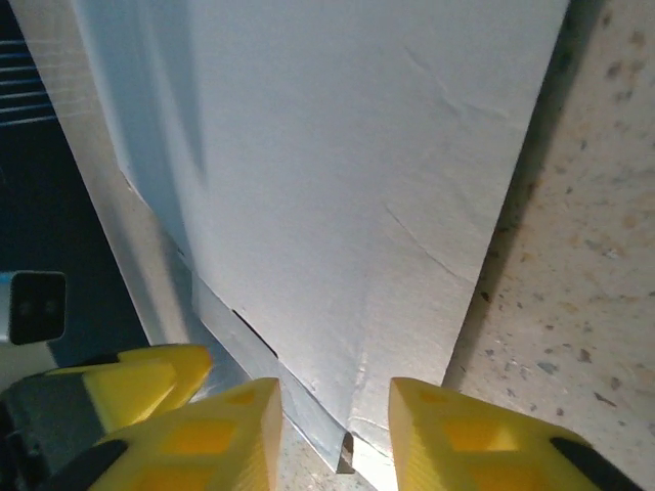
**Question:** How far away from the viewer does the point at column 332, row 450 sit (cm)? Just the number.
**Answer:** 20.8

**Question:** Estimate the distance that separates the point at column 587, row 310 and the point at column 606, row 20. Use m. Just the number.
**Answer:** 0.053

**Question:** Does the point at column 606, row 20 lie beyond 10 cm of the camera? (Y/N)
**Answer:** N

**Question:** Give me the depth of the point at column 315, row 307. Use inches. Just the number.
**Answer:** 6.6

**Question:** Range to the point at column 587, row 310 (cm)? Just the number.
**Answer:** 8.1

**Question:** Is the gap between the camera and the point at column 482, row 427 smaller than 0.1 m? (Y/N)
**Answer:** Y

